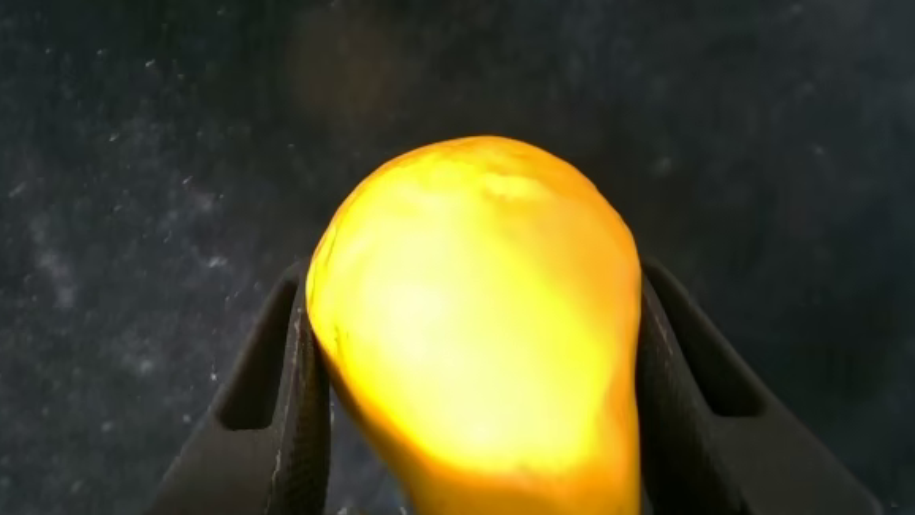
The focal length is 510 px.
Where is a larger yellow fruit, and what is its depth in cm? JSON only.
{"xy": [472, 293], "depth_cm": 7.5}
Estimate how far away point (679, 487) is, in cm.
7.7
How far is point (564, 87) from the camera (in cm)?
15.9
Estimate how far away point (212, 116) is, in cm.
14.6
